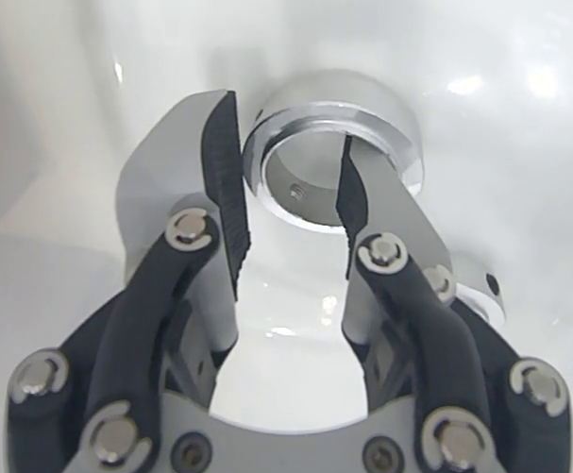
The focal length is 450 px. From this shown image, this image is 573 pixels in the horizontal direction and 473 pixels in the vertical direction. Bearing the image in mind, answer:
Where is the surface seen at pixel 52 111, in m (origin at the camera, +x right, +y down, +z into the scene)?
(-0.076, -0.039, 0.139)

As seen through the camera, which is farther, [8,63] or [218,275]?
[8,63]

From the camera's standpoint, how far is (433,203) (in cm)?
14.3

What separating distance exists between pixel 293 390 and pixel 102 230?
142 mm

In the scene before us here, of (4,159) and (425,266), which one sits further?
(4,159)

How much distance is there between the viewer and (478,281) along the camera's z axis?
0.513ft

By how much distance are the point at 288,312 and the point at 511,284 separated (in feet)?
0.295

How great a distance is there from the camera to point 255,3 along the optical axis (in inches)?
4.00

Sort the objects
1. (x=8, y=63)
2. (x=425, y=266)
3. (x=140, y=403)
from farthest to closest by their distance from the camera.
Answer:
(x=8, y=63) > (x=425, y=266) > (x=140, y=403)

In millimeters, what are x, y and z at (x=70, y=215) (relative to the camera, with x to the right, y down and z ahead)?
(-86, -8, 179)

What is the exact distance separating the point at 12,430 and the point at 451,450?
0.063 metres

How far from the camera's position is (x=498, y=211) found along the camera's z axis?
0.142 meters

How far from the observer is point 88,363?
79mm

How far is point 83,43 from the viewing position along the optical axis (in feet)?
0.386

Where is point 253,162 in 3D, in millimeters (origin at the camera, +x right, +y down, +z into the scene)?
(-9, -20, 125)

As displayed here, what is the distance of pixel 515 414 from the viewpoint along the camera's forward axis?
7.3cm

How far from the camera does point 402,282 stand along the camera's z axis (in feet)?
0.281

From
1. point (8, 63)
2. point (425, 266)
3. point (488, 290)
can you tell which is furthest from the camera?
point (488, 290)

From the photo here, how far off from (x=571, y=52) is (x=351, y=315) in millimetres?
80

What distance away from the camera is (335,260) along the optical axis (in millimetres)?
173

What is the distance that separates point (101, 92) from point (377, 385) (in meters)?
0.109

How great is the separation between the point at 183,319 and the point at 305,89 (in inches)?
2.56

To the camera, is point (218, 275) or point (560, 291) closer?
point (218, 275)
